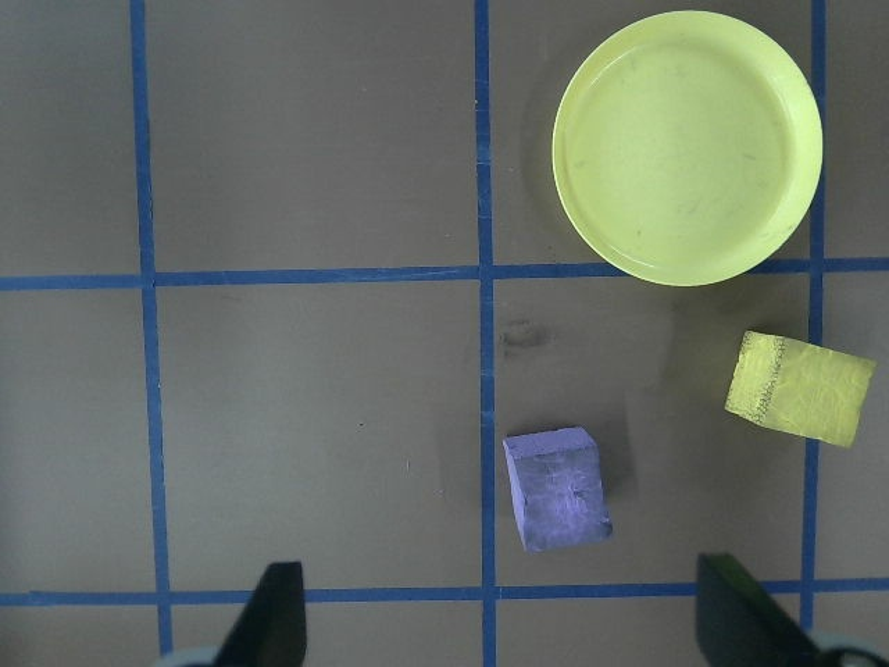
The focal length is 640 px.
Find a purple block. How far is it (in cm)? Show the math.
Location: (560, 506)
Edge pixels: (548, 432), (567, 545)
Size in the image = sqrt((567 - 548)**2 + (545 - 432)**2) = 115 px
Physical size ~ 7.7 cm
Depth = focal length * physical size / size in the image = 640 * 7.7 / 115 = 42.9 cm
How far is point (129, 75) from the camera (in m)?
0.447
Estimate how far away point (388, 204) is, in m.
0.454
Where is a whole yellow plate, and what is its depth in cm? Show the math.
Location: (686, 135)
Edge pixels: (553, 147), (821, 147)
Size in the image = 821 - 553 = 268 px
Physical size ~ 18.1 cm
Depth = focal length * physical size / size in the image = 640 * 18.1 / 268 = 43.2 cm
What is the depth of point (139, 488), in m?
0.470
